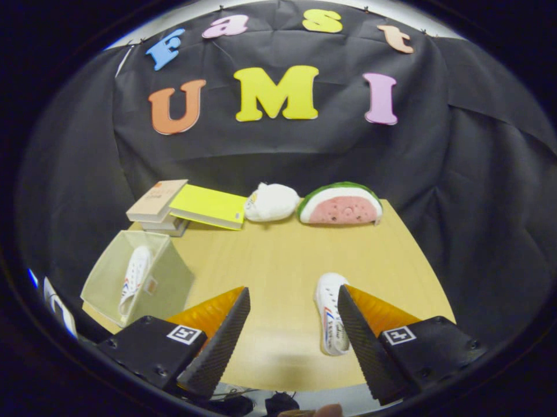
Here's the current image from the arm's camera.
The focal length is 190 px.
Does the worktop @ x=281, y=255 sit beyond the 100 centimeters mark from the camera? no
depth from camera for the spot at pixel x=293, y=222 66.6 centimeters
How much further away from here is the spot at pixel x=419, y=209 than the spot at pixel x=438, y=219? 12.5 centimeters
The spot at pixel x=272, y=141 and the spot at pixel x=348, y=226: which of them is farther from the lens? the spot at pixel x=272, y=141
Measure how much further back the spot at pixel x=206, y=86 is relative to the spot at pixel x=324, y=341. 39.1 centimeters
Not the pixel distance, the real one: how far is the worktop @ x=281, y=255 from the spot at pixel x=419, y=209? 90.7 centimeters
